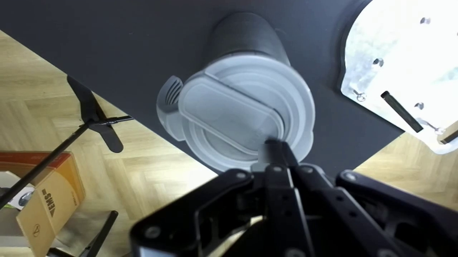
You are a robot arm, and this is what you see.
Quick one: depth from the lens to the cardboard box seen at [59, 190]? 1293 mm
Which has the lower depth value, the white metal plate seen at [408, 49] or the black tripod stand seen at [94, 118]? The white metal plate
